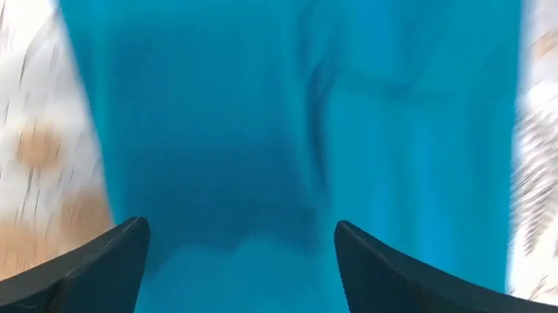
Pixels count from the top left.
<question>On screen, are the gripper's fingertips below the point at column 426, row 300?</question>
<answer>No.</answer>
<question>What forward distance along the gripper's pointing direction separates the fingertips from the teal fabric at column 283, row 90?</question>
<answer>Roughly 5.0 cm.</answer>
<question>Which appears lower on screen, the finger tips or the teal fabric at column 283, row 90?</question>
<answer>The finger tips.</answer>
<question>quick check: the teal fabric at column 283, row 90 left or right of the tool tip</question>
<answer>Right.</answer>
